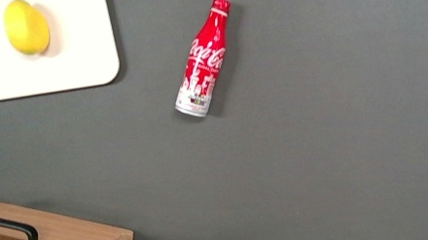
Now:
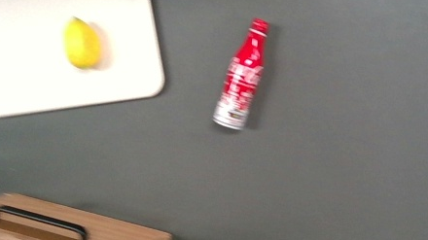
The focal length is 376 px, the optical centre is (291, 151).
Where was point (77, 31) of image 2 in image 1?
[20, 14]
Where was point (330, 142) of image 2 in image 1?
[300, 128]
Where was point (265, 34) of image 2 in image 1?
[226, 13]
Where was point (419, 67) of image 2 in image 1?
[391, 47]
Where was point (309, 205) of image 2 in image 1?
[281, 195]
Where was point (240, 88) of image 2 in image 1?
[201, 72]
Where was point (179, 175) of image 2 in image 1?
[140, 168]
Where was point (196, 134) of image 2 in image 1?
[158, 123]
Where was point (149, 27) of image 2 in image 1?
[101, 9]
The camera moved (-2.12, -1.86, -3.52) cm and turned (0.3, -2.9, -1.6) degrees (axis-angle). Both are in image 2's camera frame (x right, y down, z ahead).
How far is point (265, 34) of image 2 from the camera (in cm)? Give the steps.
In image 1: (226, 13)
Lens distortion: small
Without the rotation = (226, 13) rotated by (-0.3, 2.9, 1.6) degrees = (249, 15)
Disparity in y = 15 - 34 = -19 px
Pixels from centre = 15 - 151 = -136 px
Depth = (focal length * move down - pixels from centre * move ahead) / disparity = (376 * (-1.86) - (-136) * (-3.52)) / (-19) = (-699.36 - 478.72) / (-19) = -1178.08 / (-19) = 62.0 cm
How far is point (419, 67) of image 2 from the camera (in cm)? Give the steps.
In image 1: (391, 47)
Lens distortion: small
Without the rotation = (391, 47) rotated by (-0.3, 2.9, 1.6) degrees = (414, 51)
Disparity in y = 51 - 67 = -16 px
Pixels from centre = 51 - 151 = -100 px
Depth = (focal length * move down - pixels from centre * move ahead) / disparity = (376 * (-1.86) - (-100) * (-3.52)) / (-16) = (-699.36 - 352) / (-16) = -1051.36 / (-16) = 65.7 cm
